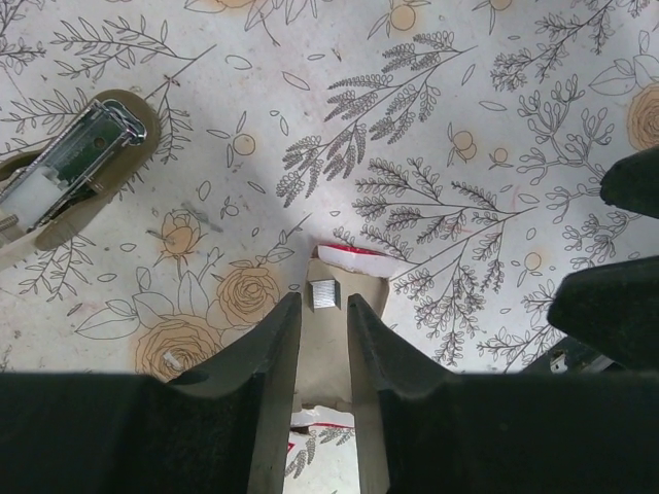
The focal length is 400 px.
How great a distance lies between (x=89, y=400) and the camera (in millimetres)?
33

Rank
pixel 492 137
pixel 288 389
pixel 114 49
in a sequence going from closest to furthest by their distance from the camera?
pixel 288 389
pixel 114 49
pixel 492 137

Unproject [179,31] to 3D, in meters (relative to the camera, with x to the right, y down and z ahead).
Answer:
(-0.062, -0.090, 0.161)

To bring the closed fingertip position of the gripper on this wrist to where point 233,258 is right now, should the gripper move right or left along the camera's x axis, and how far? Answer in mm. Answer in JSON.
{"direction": "left", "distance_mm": 39}

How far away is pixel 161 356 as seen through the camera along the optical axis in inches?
6.86

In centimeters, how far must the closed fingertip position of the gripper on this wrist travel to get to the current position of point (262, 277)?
4.0

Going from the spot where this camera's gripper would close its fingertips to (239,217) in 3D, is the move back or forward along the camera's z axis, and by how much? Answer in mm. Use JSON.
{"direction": "forward", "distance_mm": 24}

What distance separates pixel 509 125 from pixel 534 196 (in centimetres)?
3.7

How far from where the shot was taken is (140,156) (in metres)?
0.156

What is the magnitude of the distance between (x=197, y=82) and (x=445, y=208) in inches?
4.79

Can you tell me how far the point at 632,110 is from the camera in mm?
197

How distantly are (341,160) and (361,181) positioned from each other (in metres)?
0.013

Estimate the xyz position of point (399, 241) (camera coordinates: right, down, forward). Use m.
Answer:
(0.031, -0.005, 0.186)

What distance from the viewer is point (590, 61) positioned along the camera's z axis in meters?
0.191

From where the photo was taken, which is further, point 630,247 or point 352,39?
point 630,247

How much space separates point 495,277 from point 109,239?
0.176 m

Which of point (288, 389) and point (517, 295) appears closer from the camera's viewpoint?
point (288, 389)

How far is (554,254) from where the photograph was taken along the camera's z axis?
0.654ft

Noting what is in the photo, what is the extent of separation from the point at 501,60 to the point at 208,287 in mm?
169

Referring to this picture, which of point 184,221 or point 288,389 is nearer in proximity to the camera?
point 288,389

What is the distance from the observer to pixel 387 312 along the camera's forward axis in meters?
0.189

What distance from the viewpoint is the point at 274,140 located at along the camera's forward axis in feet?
0.563

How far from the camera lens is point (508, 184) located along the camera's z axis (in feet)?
0.627

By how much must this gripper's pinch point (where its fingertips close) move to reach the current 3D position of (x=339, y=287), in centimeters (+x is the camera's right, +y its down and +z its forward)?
(0.7, -0.3, 3.2)

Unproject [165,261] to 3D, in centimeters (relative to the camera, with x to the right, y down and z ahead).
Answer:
(-7.1, 0.4, 17.0)

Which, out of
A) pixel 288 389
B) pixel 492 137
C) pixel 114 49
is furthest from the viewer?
pixel 492 137

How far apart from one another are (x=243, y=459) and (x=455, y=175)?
6.29 inches
